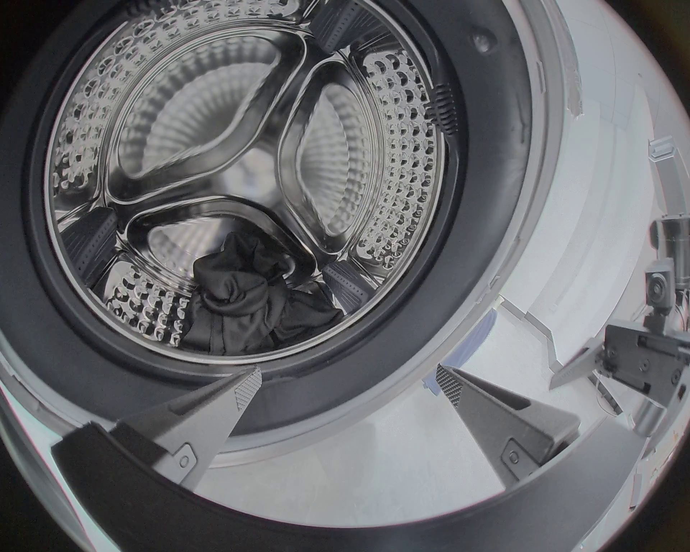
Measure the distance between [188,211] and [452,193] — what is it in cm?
35.0

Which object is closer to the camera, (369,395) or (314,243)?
(369,395)

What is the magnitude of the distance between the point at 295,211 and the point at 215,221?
0.138 metres

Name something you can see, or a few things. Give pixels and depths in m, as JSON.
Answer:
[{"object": "black garment", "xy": [244, 297], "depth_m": 0.222}, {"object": "steel drum", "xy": [215, 143], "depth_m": 0.190}]

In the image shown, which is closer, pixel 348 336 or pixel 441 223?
pixel 441 223

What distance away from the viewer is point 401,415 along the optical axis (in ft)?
1.507

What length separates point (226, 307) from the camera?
212 mm

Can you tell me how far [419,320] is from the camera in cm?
16.8

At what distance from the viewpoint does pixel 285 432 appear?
12.6 cm

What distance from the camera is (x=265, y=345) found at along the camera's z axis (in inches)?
8.61

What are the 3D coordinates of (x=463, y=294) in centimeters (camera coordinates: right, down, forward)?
(10.0, 1.6, 14.0)

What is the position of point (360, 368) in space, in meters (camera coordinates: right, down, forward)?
(0.016, 0.091, 0.171)

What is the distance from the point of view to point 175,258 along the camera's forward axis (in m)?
0.258

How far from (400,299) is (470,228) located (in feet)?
0.325

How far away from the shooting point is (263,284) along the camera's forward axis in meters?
0.241

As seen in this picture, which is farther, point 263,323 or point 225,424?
point 263,323

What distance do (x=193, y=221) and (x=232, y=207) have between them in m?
0.071

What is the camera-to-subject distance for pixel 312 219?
1.136 feet
